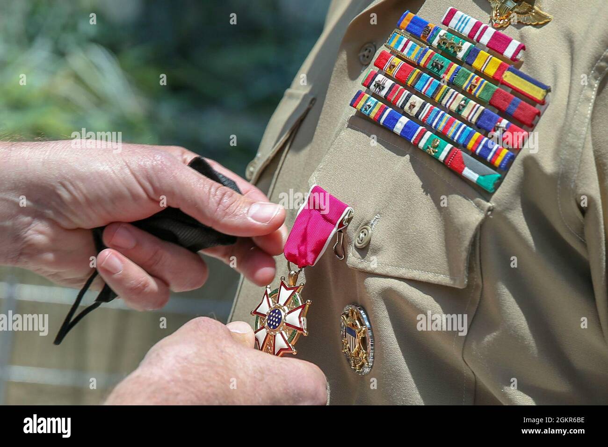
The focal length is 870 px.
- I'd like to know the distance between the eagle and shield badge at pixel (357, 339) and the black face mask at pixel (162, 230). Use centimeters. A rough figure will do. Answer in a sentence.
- The estimated distance from the black face mask at pixel (162, 230) to the eagle and shield badge at pixel (357, 339) is 18cm.
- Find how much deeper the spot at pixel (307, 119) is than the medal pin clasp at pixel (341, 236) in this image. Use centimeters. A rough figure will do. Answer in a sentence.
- The depth offset of the spot at pixel (307, 119) relative to the medal pin clasp at pixel (341, 236) is 12cm.
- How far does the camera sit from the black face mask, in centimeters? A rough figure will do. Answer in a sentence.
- The black face mask has a depth from the camera of 66cm.
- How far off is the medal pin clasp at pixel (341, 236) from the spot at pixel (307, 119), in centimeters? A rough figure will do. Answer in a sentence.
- The distance of the spot at pixel (307, 119) from the medal pin clasp at pixel (341, 236) is about 16cm.
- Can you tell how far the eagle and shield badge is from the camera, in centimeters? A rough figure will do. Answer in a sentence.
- In camera coordinates, the eagle and shield badge has a depth of 58cm.
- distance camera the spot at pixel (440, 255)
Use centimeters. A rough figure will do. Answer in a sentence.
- The z-distance from the camera to the spot at pixel (440, 255) is 55cm.
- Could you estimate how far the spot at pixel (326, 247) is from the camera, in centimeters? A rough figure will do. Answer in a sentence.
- The spot at pixel (326, 247) sits 59cm from the camera.
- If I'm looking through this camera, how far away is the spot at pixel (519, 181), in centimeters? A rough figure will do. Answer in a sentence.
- Measured from the camera, the spot at pixel (519, 181) is 53cm away.
